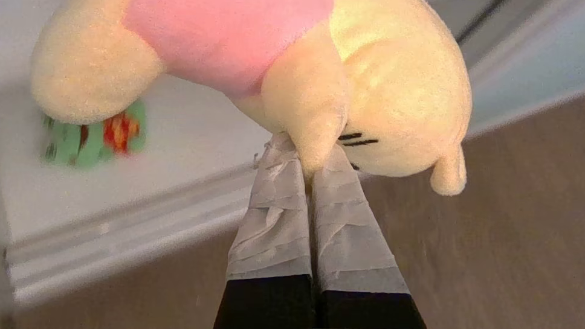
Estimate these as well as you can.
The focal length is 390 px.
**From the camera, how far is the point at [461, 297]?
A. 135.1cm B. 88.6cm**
B.

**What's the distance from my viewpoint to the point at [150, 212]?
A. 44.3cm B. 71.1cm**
B.

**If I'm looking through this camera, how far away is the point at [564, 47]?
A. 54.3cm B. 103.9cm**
A.

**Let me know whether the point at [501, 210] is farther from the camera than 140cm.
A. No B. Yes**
A.

